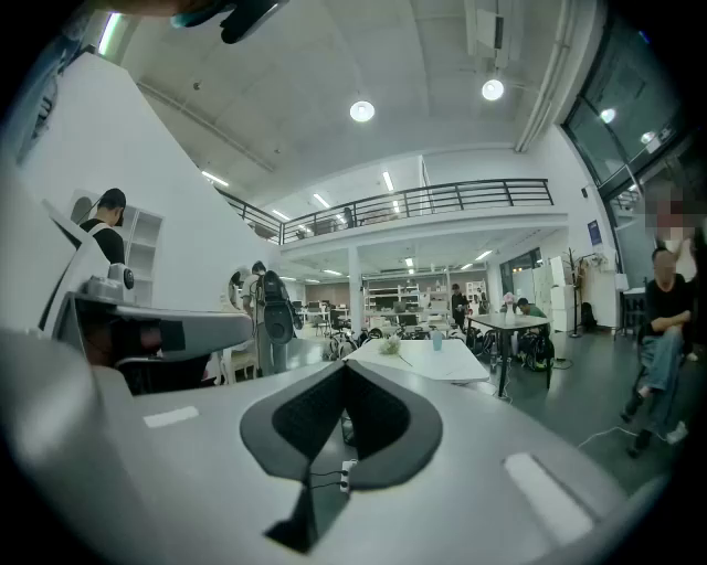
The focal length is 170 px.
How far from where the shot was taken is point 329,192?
21.267ft

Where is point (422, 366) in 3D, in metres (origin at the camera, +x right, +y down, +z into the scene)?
(0.341, 0.415, 0.697)

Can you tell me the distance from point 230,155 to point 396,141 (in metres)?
5.23

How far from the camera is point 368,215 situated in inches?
169.51

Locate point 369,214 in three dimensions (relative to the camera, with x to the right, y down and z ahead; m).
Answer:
(0.518, -1.736, 4.296)

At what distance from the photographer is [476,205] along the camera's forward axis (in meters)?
3.05

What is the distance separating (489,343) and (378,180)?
613.2cm

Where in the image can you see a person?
(663,332)

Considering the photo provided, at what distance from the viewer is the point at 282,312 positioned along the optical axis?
5.445 feet

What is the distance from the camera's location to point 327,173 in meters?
4.54

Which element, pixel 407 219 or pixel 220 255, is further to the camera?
pixel 407 219

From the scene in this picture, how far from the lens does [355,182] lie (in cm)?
591.8

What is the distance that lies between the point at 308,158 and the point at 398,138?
106.16 inches

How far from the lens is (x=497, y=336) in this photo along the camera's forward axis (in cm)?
210.4

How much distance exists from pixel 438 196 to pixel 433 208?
1.251 ft

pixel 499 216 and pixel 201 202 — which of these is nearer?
pixel 201 202

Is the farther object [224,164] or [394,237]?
[224,164]

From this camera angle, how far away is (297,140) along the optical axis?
3890mm
